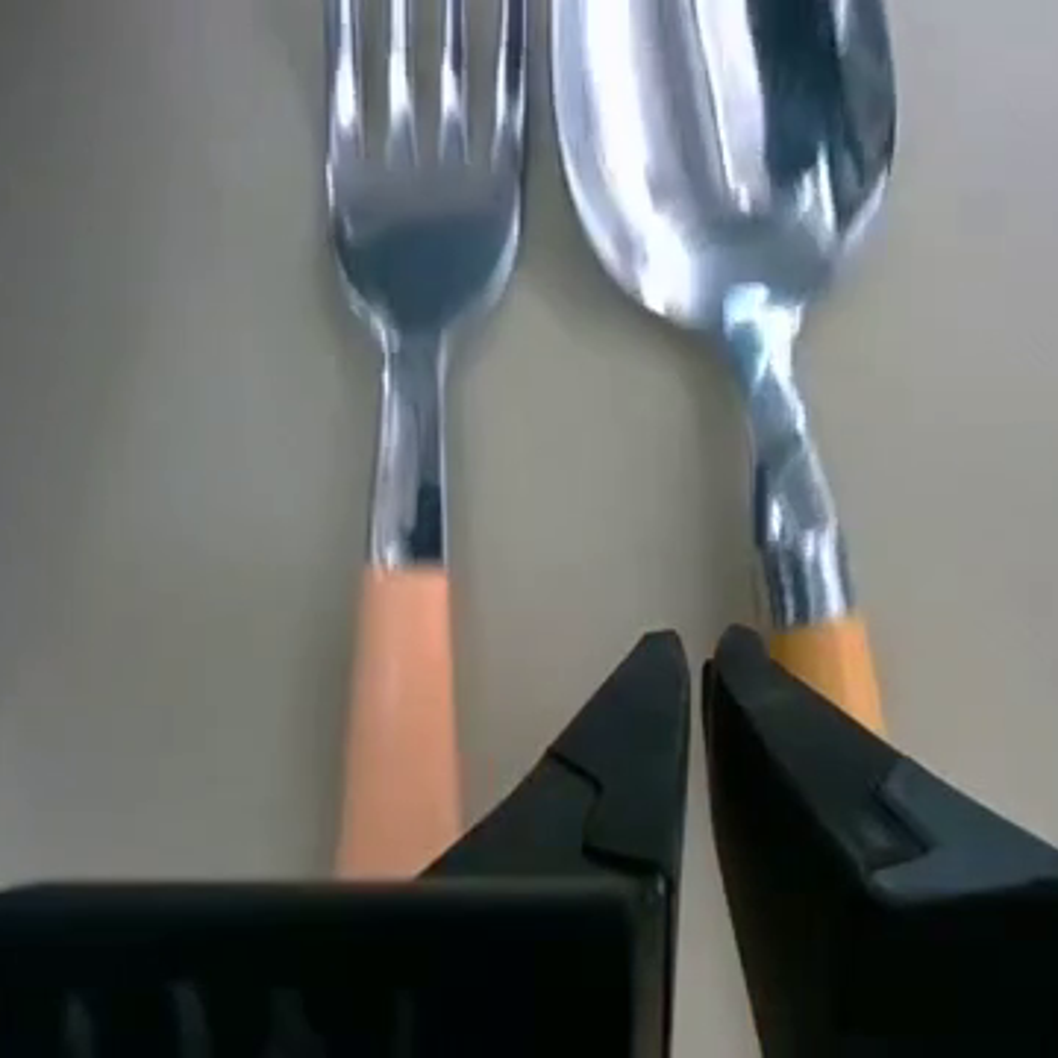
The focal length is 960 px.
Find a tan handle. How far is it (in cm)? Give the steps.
Pixel: (404, 730)
Endpoints: (348, 722), (454, 722)
Size in pixels = 454 − 348 = 106 px
Real size ≈ 1.3 cm
Distance from the camera = focal length × real size / size in pixels = 960 × 1.3 / 106 = 11.8 cm
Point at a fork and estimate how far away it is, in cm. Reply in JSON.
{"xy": [424, 189], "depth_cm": 12.1}
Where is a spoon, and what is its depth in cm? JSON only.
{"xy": [724, 101], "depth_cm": 12.2}
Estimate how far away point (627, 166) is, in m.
0.123
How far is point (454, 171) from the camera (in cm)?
12.2
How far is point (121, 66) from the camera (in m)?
0.123
